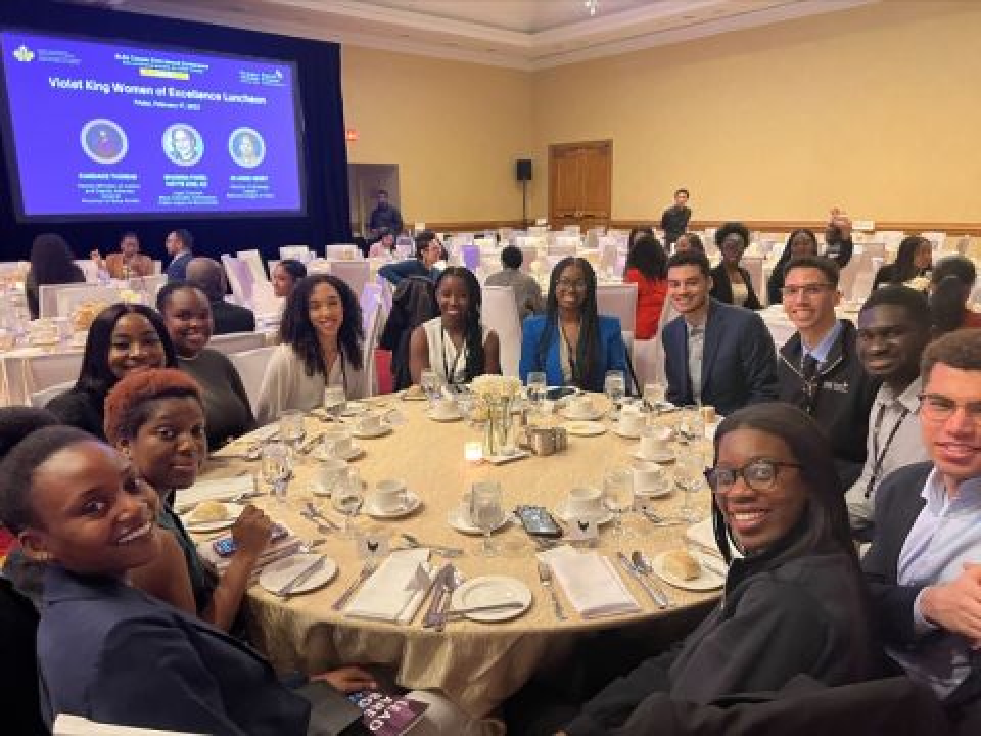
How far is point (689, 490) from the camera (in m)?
2.045
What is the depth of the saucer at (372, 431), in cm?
262.3
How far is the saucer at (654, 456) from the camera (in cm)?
229.3
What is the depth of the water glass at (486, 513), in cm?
181.0
